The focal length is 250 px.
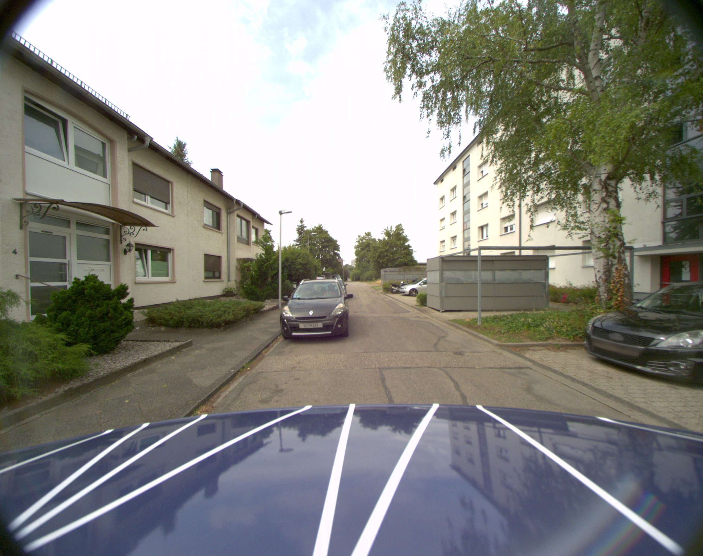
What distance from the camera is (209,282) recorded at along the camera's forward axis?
12.9 m

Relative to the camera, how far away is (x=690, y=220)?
861 centimetres

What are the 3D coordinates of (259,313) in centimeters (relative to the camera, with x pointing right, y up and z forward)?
(-343, -119, 903)

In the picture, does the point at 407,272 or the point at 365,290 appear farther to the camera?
the point at 365,290

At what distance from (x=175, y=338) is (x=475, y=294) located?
10257 millimetres

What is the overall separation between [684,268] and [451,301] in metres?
8.33

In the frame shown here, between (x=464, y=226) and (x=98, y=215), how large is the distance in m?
26.7

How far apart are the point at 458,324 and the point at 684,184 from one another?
7.13 m

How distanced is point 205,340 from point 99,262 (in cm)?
414

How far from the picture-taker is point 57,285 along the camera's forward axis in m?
6.87

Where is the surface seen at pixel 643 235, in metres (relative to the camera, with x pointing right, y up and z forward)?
(11.75, 1.83, 9.98)

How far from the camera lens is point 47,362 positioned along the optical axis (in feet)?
9.37

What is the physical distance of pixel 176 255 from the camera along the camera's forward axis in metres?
10.5

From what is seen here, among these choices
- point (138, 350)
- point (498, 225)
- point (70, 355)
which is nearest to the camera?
point (70, 355)

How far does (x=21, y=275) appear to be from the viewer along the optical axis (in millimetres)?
5020

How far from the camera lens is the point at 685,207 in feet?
32.2

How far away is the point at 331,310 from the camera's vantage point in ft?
19.5

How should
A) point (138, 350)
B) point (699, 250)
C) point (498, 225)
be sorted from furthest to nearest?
point (498, 225)
point (699, 250)
point (138, 350)

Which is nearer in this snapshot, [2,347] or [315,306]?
[2,347]

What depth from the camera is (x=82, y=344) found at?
145 inches

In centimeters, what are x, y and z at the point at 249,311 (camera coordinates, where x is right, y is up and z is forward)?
(-333, -98, 793)

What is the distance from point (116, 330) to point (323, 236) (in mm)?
41557
